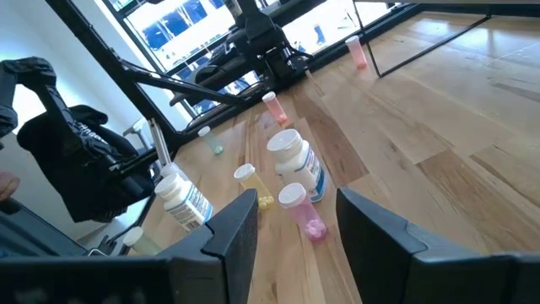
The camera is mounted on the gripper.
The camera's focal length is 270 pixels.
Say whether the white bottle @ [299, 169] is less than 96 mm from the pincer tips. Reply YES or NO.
NO

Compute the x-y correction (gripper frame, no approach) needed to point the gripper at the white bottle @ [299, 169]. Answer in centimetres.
right by 1.4 cm, down by 6.2 cm

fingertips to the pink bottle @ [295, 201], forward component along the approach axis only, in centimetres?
12.4 cm

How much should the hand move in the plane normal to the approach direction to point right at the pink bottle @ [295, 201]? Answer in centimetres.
right by 0.8 cm, down by 7.4 cm

